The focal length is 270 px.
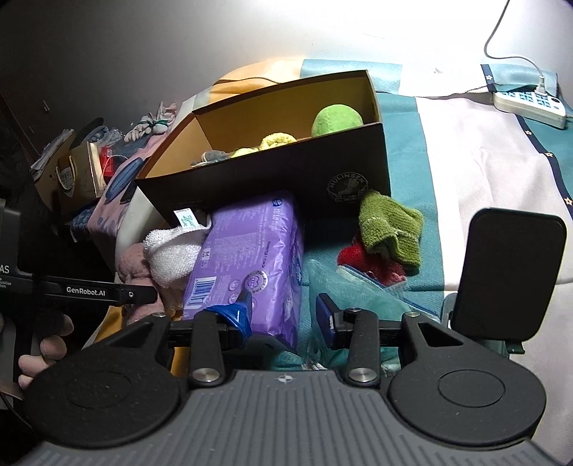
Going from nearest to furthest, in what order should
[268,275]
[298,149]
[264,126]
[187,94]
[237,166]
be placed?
[268,275] < [298,149] < [237,166] < [264,126] < [187,94]

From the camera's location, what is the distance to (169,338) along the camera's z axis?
0.080 metres

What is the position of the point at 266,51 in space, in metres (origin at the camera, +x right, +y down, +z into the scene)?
(-0.054, -0.463, 0.568)

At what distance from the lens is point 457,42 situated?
1.250ft

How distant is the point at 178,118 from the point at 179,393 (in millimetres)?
663

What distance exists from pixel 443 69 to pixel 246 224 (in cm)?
56.6

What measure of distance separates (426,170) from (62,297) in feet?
1.375

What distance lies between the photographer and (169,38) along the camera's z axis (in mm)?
583

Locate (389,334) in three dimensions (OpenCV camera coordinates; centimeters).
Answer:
(3.7, 3.6, 8.6)

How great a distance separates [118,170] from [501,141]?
0.936m

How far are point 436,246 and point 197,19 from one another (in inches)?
30.30

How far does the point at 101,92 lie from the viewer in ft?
2.656

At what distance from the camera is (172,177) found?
287 mm

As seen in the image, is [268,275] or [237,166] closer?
[268,275]

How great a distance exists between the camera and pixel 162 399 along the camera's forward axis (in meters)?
0.044

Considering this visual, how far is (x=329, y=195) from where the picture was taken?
283 mm

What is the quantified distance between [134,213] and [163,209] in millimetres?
174

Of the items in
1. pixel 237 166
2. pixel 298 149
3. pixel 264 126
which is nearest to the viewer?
pixel 298 149

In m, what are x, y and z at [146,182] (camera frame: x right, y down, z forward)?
(-0.184, -0.066, 0.310)

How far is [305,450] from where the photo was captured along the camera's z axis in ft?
0.115

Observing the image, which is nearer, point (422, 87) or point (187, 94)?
point (422, 87)

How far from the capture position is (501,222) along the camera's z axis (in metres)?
0.111
